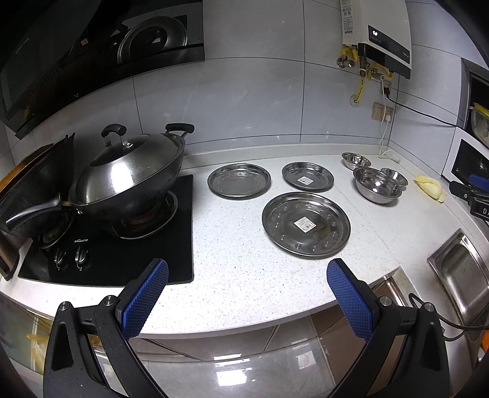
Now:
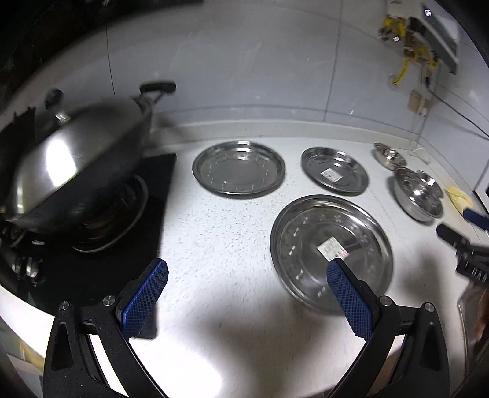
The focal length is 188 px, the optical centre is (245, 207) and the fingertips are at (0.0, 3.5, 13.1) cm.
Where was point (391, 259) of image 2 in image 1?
[350, 227]
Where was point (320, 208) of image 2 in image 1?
[295, 200]
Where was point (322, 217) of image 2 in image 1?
[297, 206]
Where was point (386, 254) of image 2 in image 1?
[345, 224]
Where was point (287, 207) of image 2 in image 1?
[271, 201]
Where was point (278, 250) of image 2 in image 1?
[268, 225]
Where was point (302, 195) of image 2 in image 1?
[282, 193]
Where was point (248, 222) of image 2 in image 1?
[248, 211]
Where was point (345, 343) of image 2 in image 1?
[319, 276]
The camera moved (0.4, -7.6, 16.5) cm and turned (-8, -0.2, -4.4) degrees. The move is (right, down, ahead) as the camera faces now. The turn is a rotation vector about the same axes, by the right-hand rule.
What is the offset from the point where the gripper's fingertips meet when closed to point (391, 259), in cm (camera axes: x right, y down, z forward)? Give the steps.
Match in image 1: (350, 227)
Lens distortion: too large to triangulate
Depth ≈ 23.3 cm
Right of the camera ≈ 24.3 cm
Down from the camera ≈ 8.6 cm
Offset = (right, down, depth) − fingertips = (24.3, 8.6, 23.3) − (0.0, 3.5, 13.1) = (24.3, 5.1, 10.2) cm
Between the fingers? no
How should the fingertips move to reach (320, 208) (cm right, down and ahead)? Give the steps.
Match in image 1: (295, 200)
Lens distortion: small
With the camera's turn undone = (295, 200) rotated by (8, 0.2, 4.4) degrees = (298, 177)
Disparity in y = 177 − 208 = -31 px
Pixels from centre = 177 − 207 = -30 px
Depth = (focal length × move down − pixels from centre × move ahead) ÷ disparity = (188 × (-7.6) − (-30) × 16.5) ÷ (-31) = (-1428.8 − (-495)) ÷ (-31) = -933.8 ÷ (-31) = 30.1 cm
Right of the camera ≈ 12.7 cm
Down from the camera ≈ 0.3 cm
Offset = (right, down, depth) − fingertips = (12.7, 0.3, 30.1) − (0.0, 3.5, 13.1) = (12.7, -3.2, 17.0) cm
Between the fingers? no
